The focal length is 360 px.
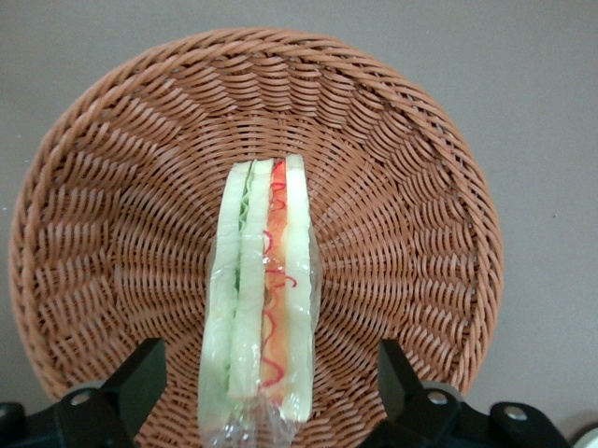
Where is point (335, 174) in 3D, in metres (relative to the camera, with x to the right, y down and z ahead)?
(0.023, -0.037, 0.247)

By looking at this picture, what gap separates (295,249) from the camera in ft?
0.606

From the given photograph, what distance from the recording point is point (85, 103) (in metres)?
0.198

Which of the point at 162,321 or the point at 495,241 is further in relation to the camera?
the point at 162,321

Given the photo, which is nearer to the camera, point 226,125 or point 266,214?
point 266,214

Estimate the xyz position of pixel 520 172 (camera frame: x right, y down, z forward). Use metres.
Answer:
(0.163, -0.042, 0.268)

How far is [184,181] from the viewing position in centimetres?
25.1

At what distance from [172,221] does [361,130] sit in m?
0.142

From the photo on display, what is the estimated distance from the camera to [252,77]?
0.704 feet

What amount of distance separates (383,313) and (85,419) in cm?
20.4

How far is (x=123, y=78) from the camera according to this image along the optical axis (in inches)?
7.76

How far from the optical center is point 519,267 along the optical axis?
0.912 feet

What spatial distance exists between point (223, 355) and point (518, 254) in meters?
0.236

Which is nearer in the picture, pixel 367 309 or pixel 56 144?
pixel 56 144

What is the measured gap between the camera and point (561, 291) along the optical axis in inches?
11.11

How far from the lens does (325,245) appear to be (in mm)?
255

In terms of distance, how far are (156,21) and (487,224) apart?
25.1 cm

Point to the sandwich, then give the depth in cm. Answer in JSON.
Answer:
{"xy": [262, 299], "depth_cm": 16.9}
